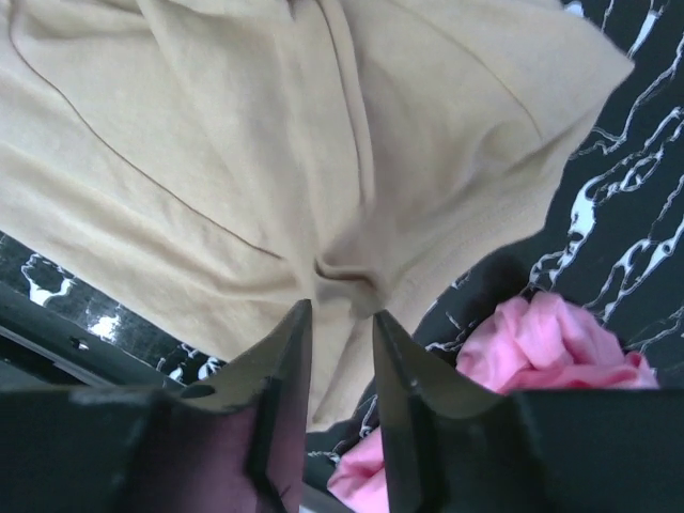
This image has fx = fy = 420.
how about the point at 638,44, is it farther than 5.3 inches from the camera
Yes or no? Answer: yes
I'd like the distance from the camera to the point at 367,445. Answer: 28.3 centimeters
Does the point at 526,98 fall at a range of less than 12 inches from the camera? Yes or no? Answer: yes
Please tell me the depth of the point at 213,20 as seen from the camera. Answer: 15.9 centimeters
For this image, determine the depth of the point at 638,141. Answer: 22.2 centimeters
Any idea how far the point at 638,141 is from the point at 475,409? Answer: 22.6 centimeters
